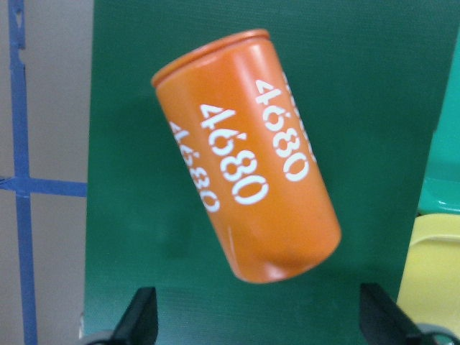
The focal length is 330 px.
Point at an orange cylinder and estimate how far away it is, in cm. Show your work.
Location: (224, 95)
Opposite edges: (205, 45), (296, 274)
Size in the image = sqrt((296 - 205)^2 + (274 - 45)^2) = 246 px
Physical size: about 8.6 cm
Distance from the camera = focal length * physical size / size in the image = 330 * 8.6 / 246 = 11.5 cm
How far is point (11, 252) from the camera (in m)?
0.234
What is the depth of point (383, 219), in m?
0.151
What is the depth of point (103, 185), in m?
0.150
